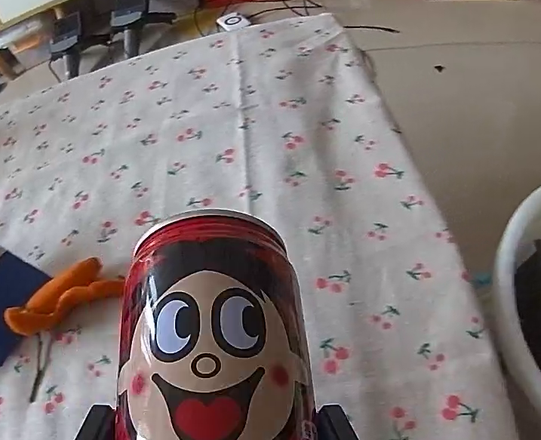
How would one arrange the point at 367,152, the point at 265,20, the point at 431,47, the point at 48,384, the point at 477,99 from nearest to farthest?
the point at 48,384 → the point at 367,152 → the point at 477,99 → the point at 431,47 → the point at 265,20

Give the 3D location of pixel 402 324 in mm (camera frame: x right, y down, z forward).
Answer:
(68, 51, 225)

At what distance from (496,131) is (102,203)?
2.182 ft

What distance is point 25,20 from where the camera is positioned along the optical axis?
1081 millimetres

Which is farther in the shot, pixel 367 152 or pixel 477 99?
pixel 477 99

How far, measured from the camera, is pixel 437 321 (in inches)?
8.77

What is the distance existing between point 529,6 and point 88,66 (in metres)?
1.148

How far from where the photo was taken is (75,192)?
1.079ft

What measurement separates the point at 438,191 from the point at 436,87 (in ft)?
0.859

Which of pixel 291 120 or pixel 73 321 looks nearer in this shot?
pixel 73 321

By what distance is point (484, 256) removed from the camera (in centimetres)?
58.9

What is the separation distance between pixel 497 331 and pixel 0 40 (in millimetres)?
1376

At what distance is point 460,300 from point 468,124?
1.993 feet

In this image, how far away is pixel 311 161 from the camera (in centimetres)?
30.0

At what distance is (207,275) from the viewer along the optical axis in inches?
4.14

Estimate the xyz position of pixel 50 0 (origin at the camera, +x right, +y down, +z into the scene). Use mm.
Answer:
(-547, -602, 1028)

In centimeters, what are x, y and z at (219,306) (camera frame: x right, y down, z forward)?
(-1.1, 1.9, 10.0)

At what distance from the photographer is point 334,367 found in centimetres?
21.3

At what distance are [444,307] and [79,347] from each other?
205mm

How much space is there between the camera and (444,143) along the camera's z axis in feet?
2.380

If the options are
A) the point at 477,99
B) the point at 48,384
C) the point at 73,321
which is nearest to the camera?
the point at 48,384

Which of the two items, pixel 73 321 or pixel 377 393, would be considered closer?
pixel 377 393

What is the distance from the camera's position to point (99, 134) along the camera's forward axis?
0.367 meters
